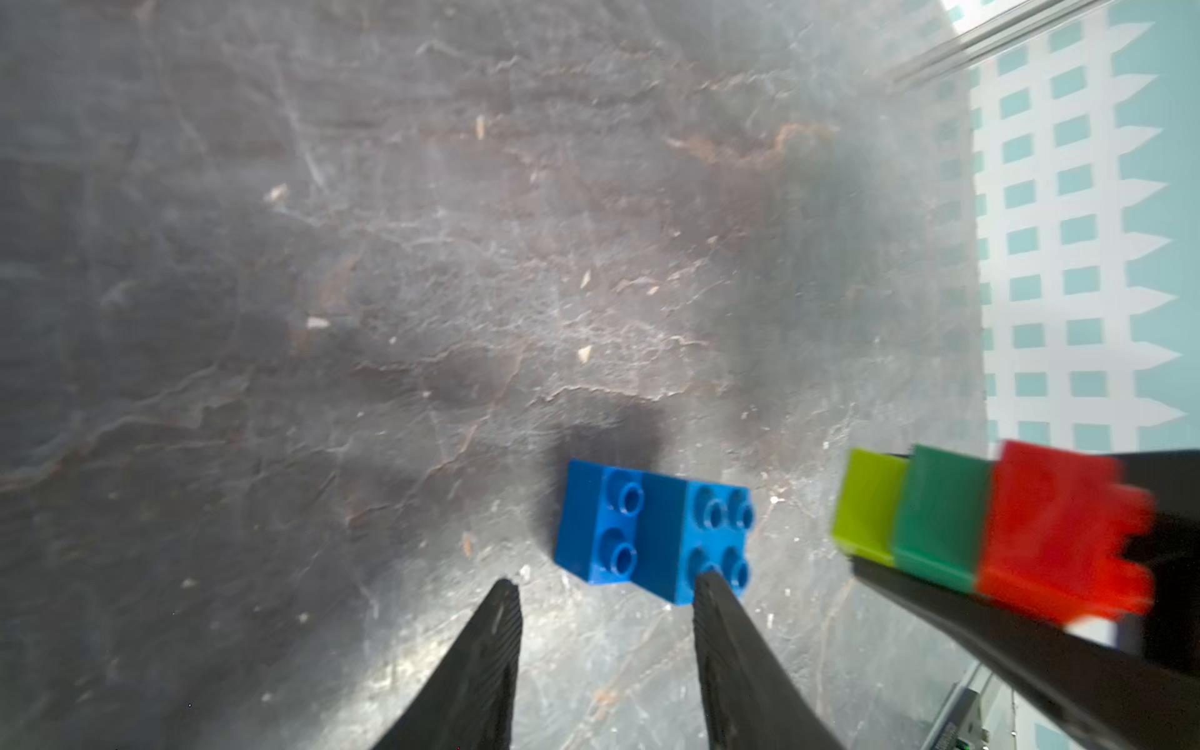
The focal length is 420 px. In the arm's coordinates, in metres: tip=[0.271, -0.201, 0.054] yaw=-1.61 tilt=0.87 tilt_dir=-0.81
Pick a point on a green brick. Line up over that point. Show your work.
Green brick: pixel (864, 519)
Spot straight below the gripper: (516, 557)
Gap right in the picture ≈ 0.094 m
Gap up in the picture ≈ 0.008 m
Picture right, in the arm's axes = (cos(yaw), sin(yaw)) = (cos(-1.61), sin(-1.61)) = (-0.039, -0.999)
Picture up, in the arm's axes = (-sin(yaw), cos(yaw)) = (0.999, -0.039)
Move = gap right × picture right + gap up × picture up = 0.094 × (-0.039, -0.999) + 0.008 × (0.999, -0.039) = (0.004, -0.094) m
Goal = tip + move = (0.271, -0.201) + (0.004, -0.094) = (0.275, -0.295) m
Distance to move = √(0.004² + (-0.094)²) = 0.094 m
Lined up before moving (within 0.02 m)? 0.094 ≥ 0.02, so no
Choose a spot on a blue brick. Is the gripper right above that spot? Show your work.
Blue brick: pixel (606, 495)
Spot straight below the gripper: (516, 557)
Gap right in the picture ≈ 0.018 m
Gap up in the picture ≈ 0.018 m
Picture right, in the arm's axes = (cos(yaw), sin(yaw)) = (cos(-1.61), sin(-1.61)) = (-0.039, -0.999)
Picture up, in the arm's axes = (-sin(yaw), cos(yaw)) = (0.999, -0.039)
Move = gap right × picture right + gap up × picture up = 0.018 × (-0.039, -0.999) + 0.018 × (0.999, -0.039) = (0.017, -0.019) m
Goal = tip + move = (0.271, -0.201) + (0.017, -0.019) = (0.288, -0.220) m
Distance to move = √(0.017² + (-0.019)²) = 0.025 m
Lined up (within 0.02 m)? 0.025 ≥ 0.02, so no
